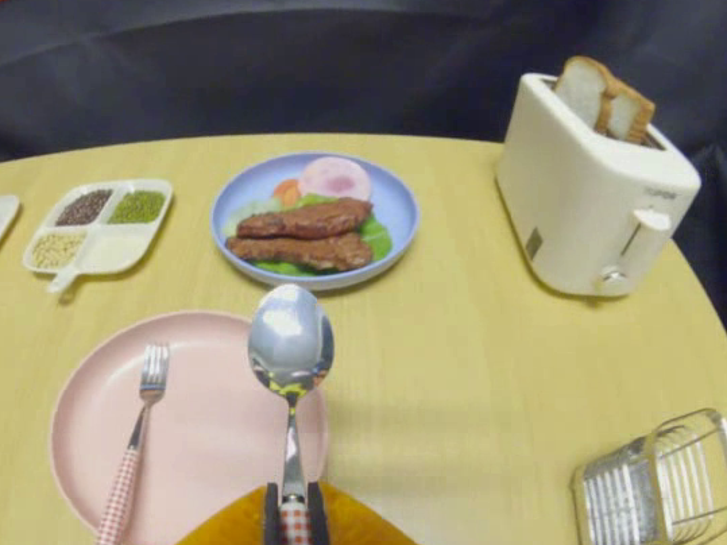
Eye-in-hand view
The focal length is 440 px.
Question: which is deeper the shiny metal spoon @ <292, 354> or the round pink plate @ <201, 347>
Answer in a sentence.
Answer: The round pink plate sits farther back.

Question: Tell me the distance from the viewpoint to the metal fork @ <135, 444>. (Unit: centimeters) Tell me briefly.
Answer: Approximately 24.9 cm.

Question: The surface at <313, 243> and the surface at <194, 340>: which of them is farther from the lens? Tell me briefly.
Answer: Farther: the surface at <313, 243>

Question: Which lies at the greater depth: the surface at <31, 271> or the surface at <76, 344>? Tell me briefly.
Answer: Probably the surface at <31, 271>.

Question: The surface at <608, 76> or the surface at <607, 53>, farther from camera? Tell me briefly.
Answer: The surface at <607, 53>, I'd say.

